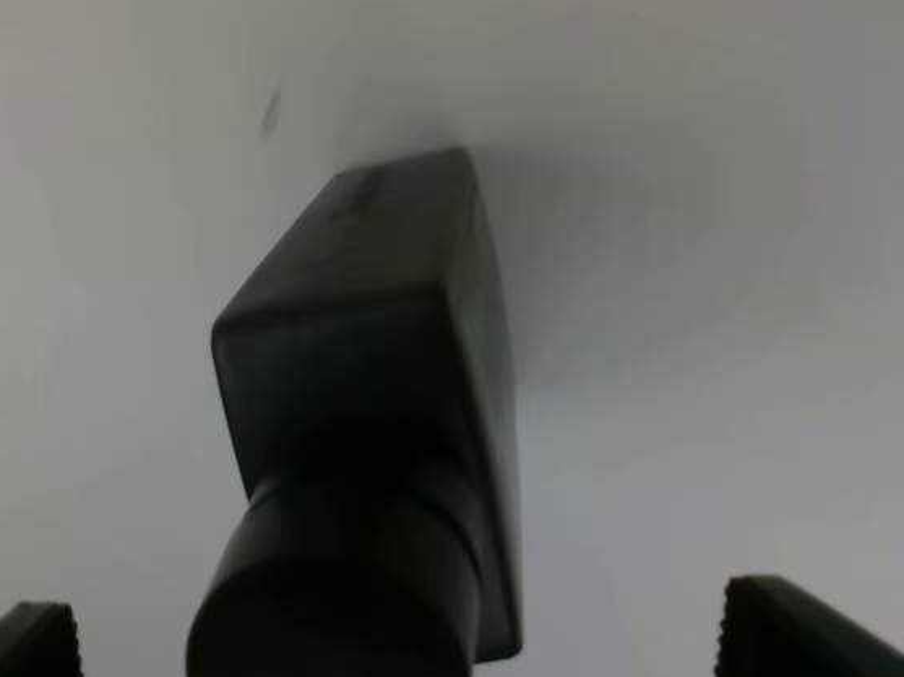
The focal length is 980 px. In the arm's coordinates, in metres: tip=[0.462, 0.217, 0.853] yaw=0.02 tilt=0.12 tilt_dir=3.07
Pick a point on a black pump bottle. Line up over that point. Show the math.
Black pump bottle: pixel (367, 440)
Going straight down, the gripper lands at: (418, 606)
Gap right in the image ≈ -0.008 m
Gap up in the image ≈ 0.018 m
Image right, in the arm's axes = (cos(yaw), sin(yaw)) = (cos(0.02), sin(0.02)) = (1.000, 0.020)
Image up, in the arm's axes = (-sin(yaw), cos(yaw)) = (-0.020, 1.000)
Move = gap right · image right + gap up · image up = -0.008 · (1.000, 0.020) + 0.018 · (-0.020, 1.000) = (-0.008, 0.018) m
New position = tip + move = (0.462, 0.217) + (-0.008, 0.018) = (0.454, 0.235) m
Distance to move = √((-0.008)² + 0.018²) = 0.01970 m
Lined up before the move (within 0.02 m)? 0.01970 < 0.02, so yes
